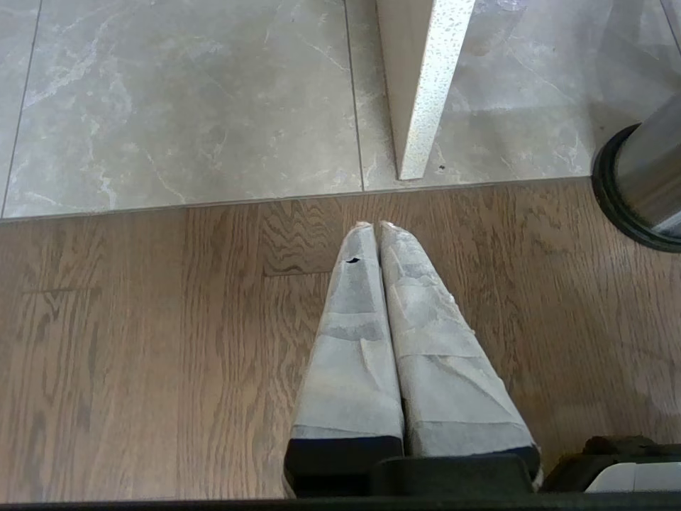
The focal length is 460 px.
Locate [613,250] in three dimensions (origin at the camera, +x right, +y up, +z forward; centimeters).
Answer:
(43.7, 0.8, 73.8)

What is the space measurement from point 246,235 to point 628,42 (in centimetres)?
79.4

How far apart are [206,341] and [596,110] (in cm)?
77.6

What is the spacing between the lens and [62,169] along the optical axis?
796mm

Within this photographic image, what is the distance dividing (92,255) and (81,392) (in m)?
0.216

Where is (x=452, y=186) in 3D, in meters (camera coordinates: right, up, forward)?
(0.187, 0.115, 0.779)

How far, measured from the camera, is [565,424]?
2.143 ft

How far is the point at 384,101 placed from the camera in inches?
33.12

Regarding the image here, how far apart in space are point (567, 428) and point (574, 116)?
528mm

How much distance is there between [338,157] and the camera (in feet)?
2.630

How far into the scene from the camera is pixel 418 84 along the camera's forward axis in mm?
558

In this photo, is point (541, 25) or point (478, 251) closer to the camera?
point (478, 251)

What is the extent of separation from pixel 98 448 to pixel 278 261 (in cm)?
37.2

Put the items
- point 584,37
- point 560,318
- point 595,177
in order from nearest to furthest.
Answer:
point 560,318 < point 595,177 < point 584,37

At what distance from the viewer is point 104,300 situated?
0.717 meters

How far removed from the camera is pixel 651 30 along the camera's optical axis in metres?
0.880

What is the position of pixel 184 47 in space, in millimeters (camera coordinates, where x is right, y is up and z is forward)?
(-300, 399, 888)

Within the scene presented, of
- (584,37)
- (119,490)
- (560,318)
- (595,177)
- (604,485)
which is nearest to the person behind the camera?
(604,485)

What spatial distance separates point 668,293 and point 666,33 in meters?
0.517

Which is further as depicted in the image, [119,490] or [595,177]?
[595,177]

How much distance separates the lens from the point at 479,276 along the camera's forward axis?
0.727 meters

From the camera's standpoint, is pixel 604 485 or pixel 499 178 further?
pixel 499 178

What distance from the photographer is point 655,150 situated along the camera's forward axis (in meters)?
0.639
